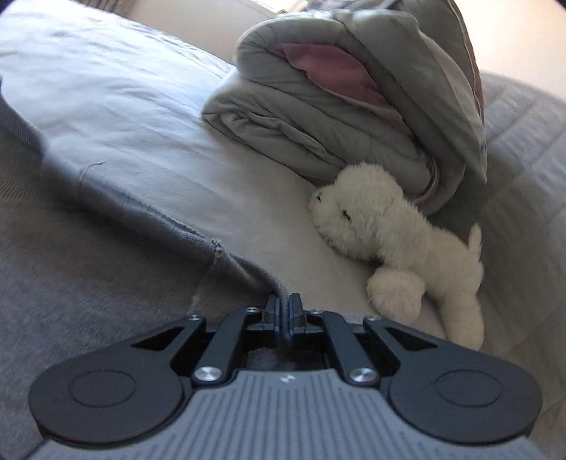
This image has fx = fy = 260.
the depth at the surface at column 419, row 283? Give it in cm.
27.6 centimetres
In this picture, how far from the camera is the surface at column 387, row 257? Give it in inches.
10.9 inches
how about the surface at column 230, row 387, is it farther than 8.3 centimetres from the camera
no
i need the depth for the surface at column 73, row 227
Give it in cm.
11.0 centimetres
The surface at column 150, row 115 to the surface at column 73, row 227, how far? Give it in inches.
8.7 inches
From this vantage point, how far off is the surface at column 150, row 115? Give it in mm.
271 millimetres
